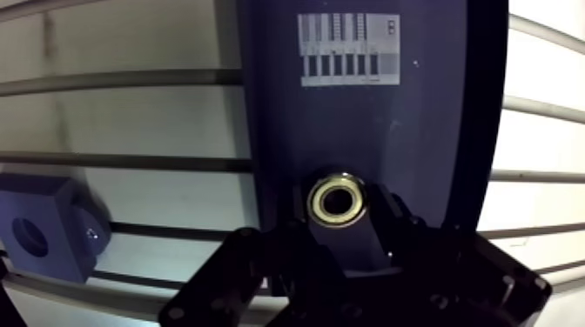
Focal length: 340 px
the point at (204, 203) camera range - 19.7 cm
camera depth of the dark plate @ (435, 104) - 16.3 cm
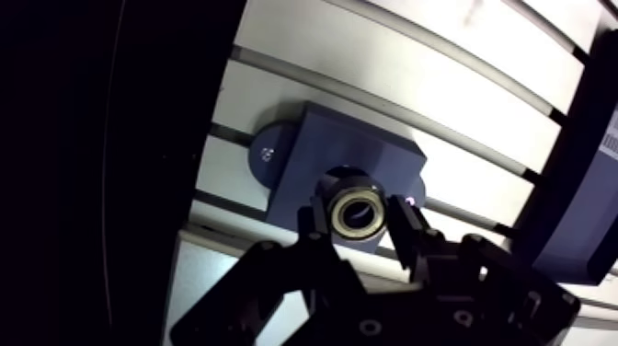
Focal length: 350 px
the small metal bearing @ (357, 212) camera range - 17.7 cm
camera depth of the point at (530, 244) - 23.2 cm
